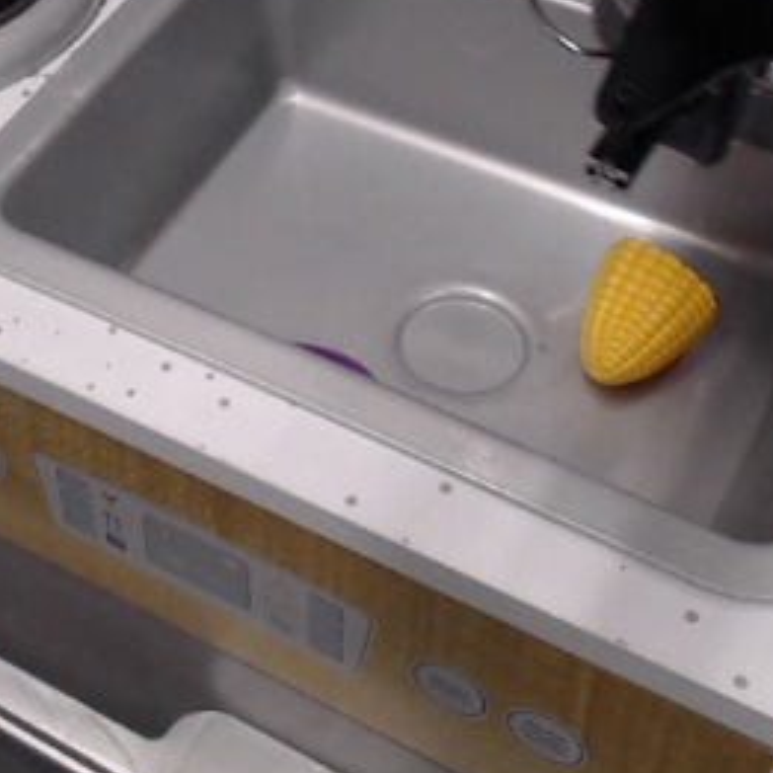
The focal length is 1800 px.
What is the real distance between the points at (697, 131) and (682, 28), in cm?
5.3
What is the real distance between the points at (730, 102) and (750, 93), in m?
0.04
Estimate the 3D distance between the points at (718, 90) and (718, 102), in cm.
0.4
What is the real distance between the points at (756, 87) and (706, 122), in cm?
3.1
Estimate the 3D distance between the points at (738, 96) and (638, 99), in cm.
4.8
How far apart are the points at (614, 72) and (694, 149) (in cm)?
6.7
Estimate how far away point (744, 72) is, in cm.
41.4
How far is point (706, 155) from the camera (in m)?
0.44
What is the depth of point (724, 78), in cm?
40.5
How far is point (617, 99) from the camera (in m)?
0.39
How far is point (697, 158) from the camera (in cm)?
44.0
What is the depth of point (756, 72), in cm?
43.9
